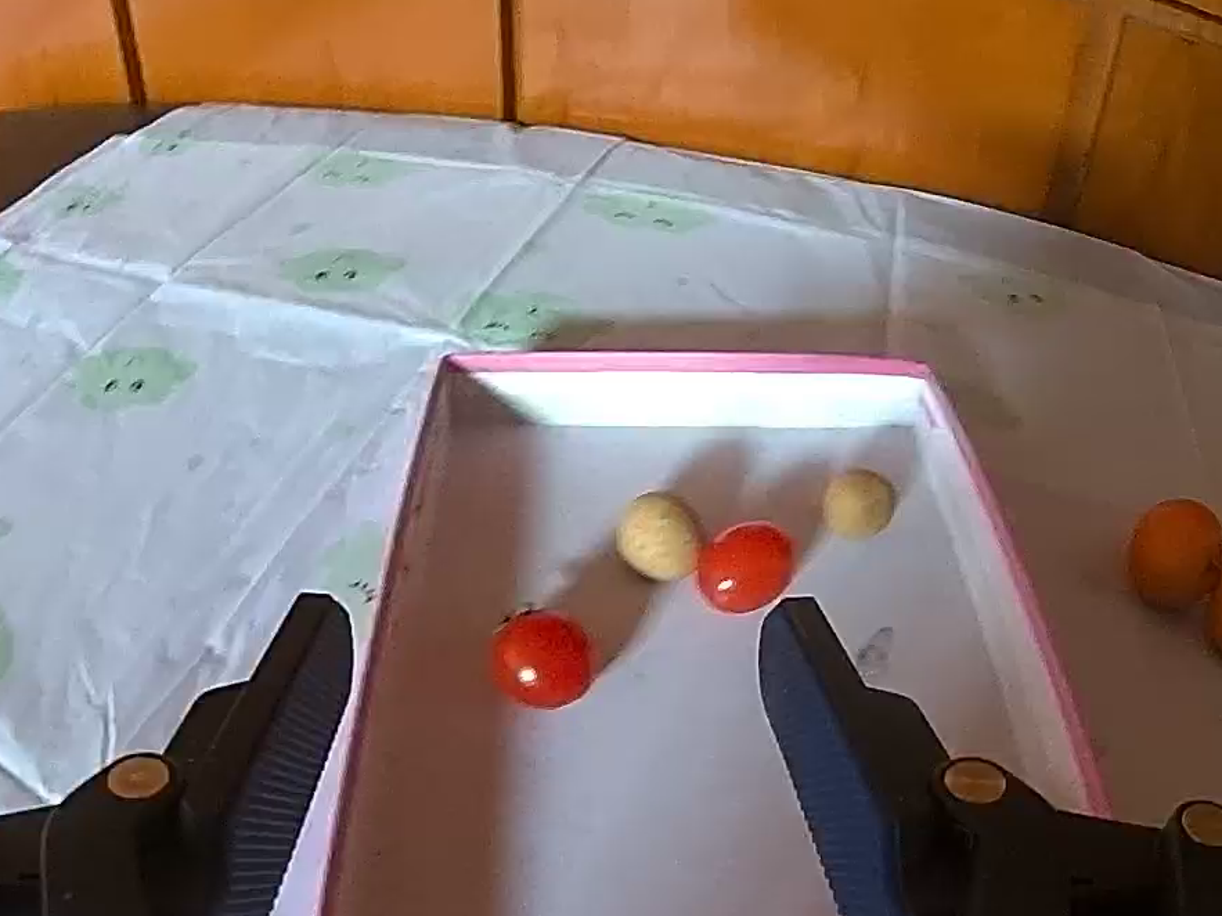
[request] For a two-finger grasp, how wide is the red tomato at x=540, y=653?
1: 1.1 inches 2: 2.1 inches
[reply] 1
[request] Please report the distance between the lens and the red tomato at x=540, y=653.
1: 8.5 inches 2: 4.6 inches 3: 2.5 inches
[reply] 1
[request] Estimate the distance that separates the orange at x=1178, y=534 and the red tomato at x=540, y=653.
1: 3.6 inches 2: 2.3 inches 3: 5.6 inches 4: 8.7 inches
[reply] 4
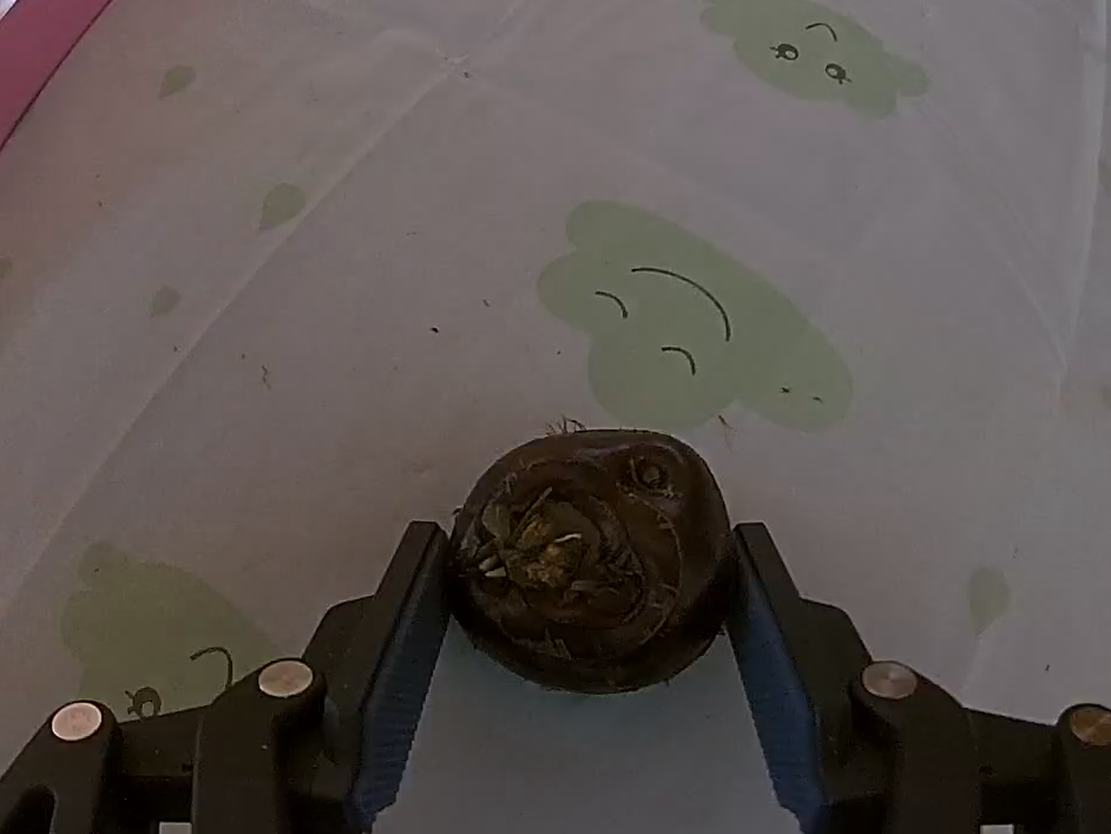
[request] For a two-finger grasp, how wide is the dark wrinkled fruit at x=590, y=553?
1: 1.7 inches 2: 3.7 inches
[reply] 1
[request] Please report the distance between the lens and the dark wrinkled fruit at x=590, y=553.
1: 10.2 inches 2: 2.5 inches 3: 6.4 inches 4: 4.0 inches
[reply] 4
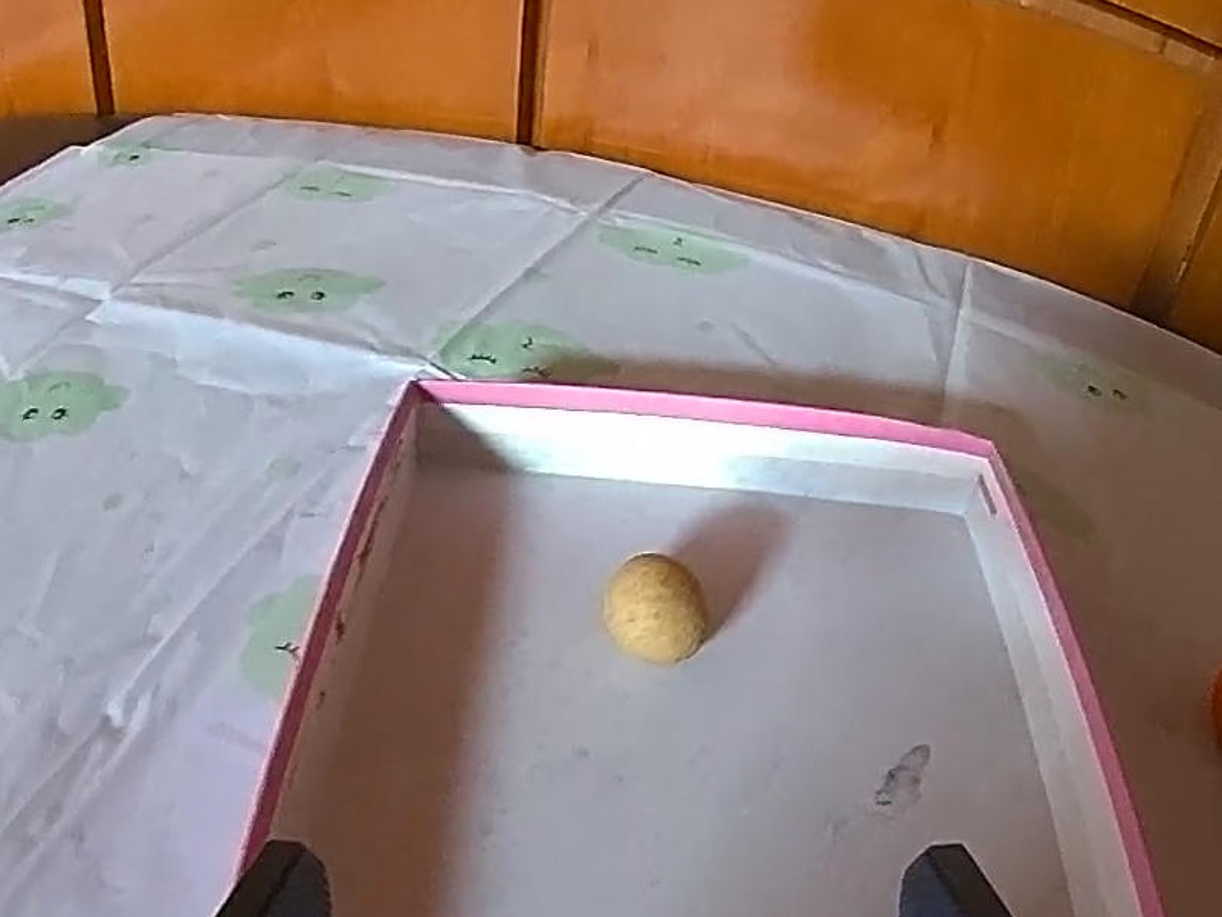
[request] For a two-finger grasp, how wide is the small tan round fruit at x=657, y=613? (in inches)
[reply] 1.1 inches.
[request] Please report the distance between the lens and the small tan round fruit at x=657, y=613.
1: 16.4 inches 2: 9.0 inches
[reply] 2
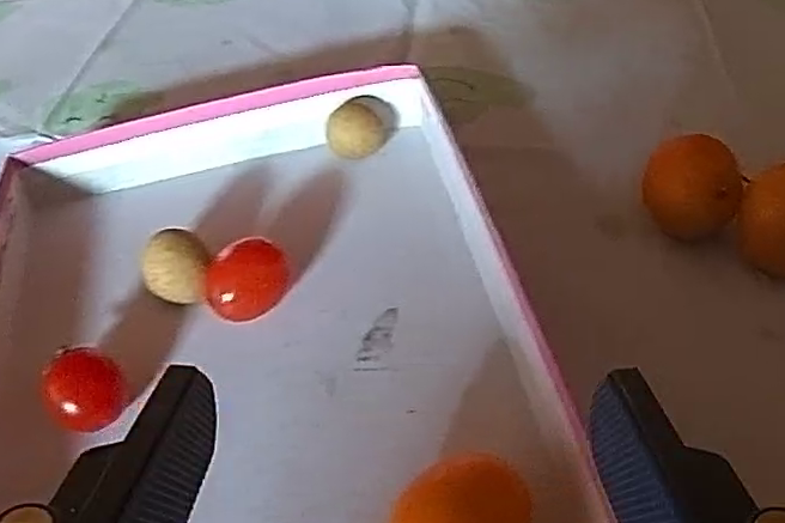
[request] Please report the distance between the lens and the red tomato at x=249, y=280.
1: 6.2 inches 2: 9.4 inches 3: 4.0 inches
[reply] 2
